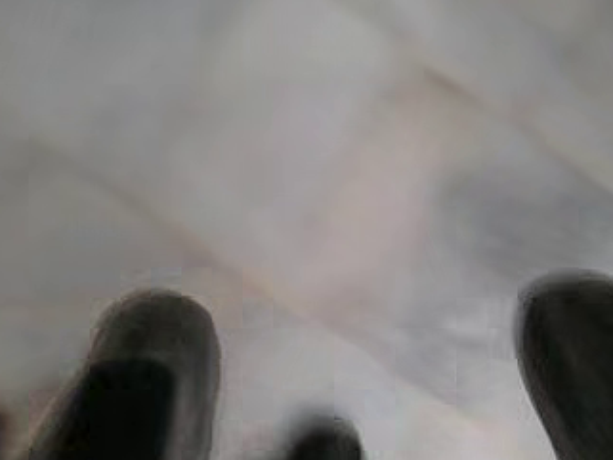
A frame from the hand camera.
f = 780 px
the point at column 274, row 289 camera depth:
65.9 centimetres
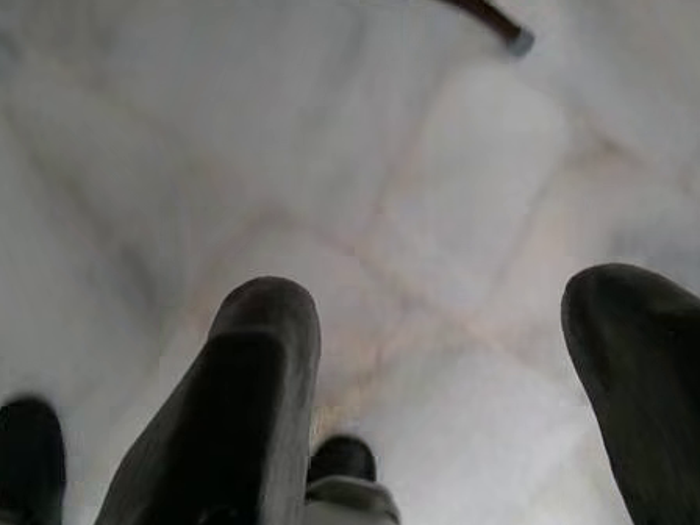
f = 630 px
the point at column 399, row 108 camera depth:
66.3 centimetres
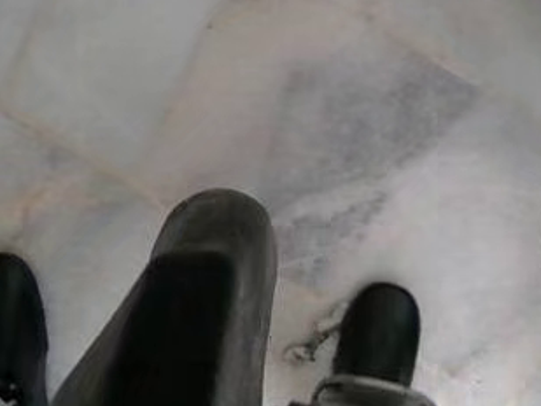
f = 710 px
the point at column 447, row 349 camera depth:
64.1 centimetres
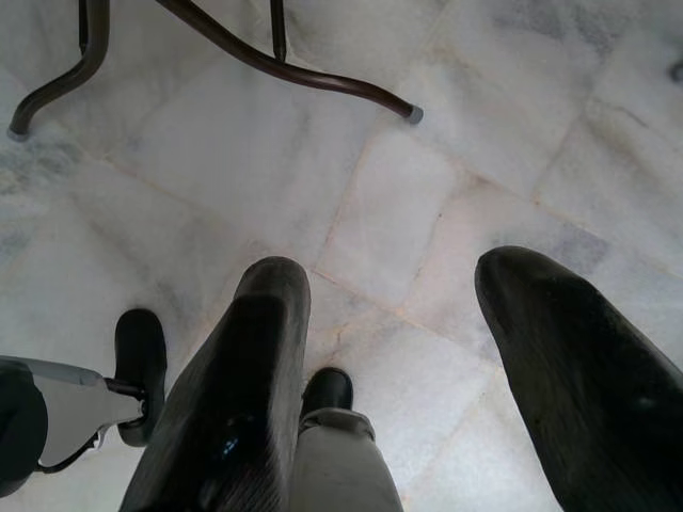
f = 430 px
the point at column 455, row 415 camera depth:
62.8 centimetres
